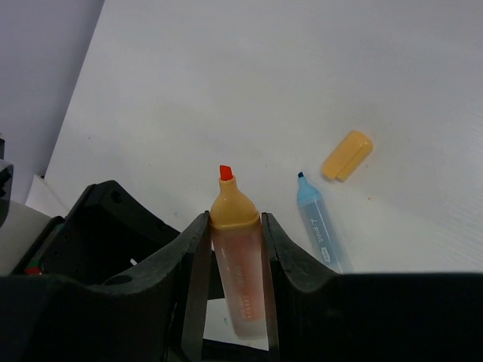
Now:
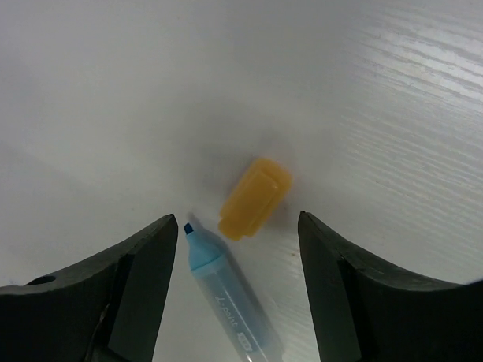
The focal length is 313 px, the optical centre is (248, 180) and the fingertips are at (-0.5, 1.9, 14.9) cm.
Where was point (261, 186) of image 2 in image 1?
[350, 148]
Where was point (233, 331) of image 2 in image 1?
[318, 245]
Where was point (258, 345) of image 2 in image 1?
[337, 259]
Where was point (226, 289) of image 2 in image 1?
[320, 214]
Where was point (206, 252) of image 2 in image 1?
[310, 189]
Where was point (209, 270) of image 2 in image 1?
[310, 201]
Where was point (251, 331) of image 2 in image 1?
[333, 247]
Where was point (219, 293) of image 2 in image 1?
[314, 217]
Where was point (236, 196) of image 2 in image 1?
[334, 154]
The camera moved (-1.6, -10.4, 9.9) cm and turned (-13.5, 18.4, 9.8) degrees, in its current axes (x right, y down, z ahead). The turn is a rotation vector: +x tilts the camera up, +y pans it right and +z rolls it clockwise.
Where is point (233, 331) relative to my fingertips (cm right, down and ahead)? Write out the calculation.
In image 1: (318, 245)
Lens distortion: small
With the camera's turn undone = (318, 245) rotated by (13.5, -18.4, -9.8) degrees = (219, 166)
Shift in y = 166 - 331 = -165 px
Pixels from centre = 166 - 180 = -14 px
Depth = (focal length * move down - pixels from centre * move ahead) / shift = (313 * (-10.4) - (-14) * 9.9) / (-165) = (-3255.2 - (-138.6)) / (-165) = -3116.6 / (-165) = 18.9 cm
Right of the camera = (x - centre x) * depth / focal length = (233 - 248) * 18.9 / 313 = -0.9 cm
Down from the camera = (y - centre y) * depth / focal length = (331 - 180) * 18.9 / 313 = 9.1 cm
From the fingertips = (right, down, depth) - fingertips = (-0.9, 9.1, 18.9) - (-0.5, 1.9, 14.9) = (-0.4, 7.2, 4.0) cm
Between the fingers? no
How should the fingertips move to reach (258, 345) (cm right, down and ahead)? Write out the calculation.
In image 1: (337, 259)
Lens distortion: small
With the camera's turn undone = (337, 259) rotated by (13.5, -18.4, -9.8) degrees = (238, 175)
Shift in y = 175 - 345 = -170 px
Pixels from centre = 175 - 180 = -5 px
Depth = (focal length * move down - pixels from centre * move ahead) / shift = (313 * (-10.4) - (-5) * 9.9) / (-170) = (-3255.2 - (-49.5)) / (-170) = -3205.7 / (-170) = 18.9 cm
Right of the camera ~ 0.7 cm
Down from the camera ~ 10.1 cm
From the fingertips = (right, down, depth) - fingertips = (0.7, 10.1, 18.9) - (-0.5, 1.9, 14.9) = (1.2, 8.2, 4.0) cm
Between the fingers? no
